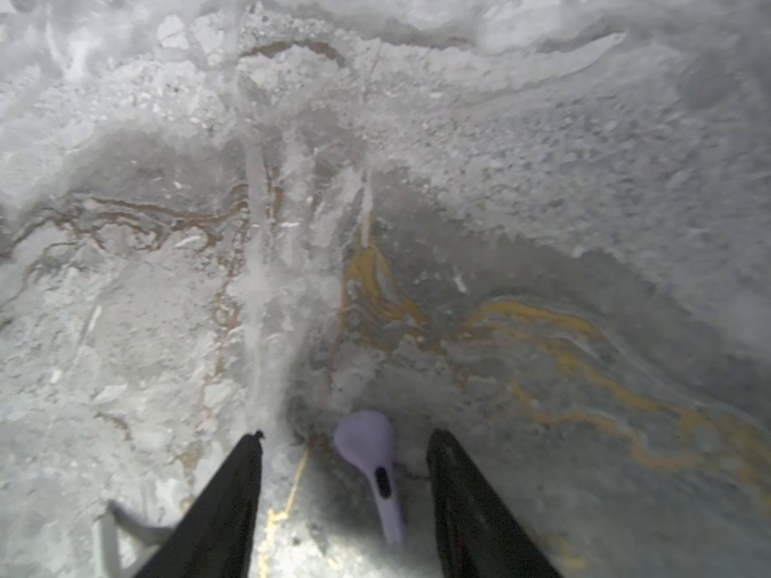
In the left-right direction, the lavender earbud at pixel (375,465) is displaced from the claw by 9 millimeters to the right.
